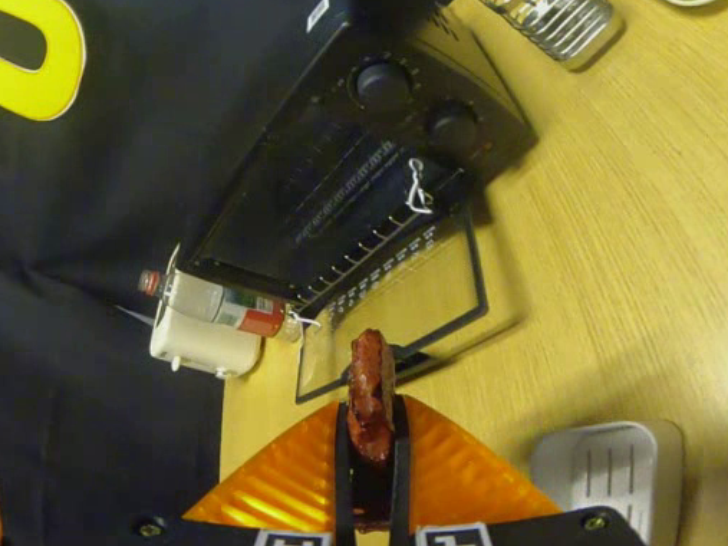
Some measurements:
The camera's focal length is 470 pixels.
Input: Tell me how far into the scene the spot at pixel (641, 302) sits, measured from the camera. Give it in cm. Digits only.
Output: 23.3
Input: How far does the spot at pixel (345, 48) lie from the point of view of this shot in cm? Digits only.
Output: 25.6
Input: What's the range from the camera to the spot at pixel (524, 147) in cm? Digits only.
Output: 35.5
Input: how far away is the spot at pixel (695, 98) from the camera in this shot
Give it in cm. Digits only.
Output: 21.6
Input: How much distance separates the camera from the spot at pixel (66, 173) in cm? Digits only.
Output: 73.6
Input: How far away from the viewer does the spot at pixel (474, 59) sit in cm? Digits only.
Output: 33.6
